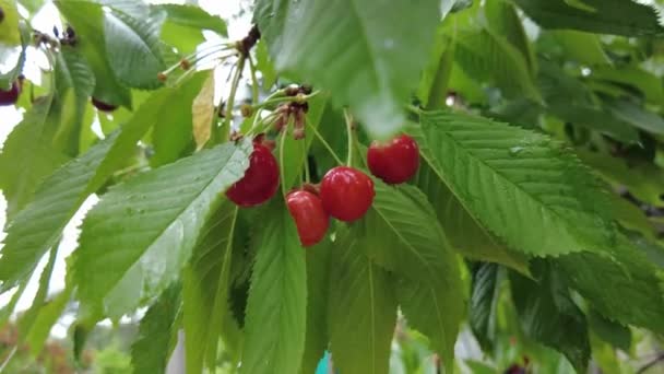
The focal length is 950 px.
The yellow leaf near column 203, row 113 measures 0.9 cm across.
In camera coordinates, the cherry near column 257, row 179 has a depth of 33.5 cm.
The distance from the camera to the yellow leaf near column 203, row 113 comes out to 36.9 cm.
Measured point to point, the cherry cluster near column 333, row 187 and the cherry near column 257, row 179 are 2.8 cm apart.
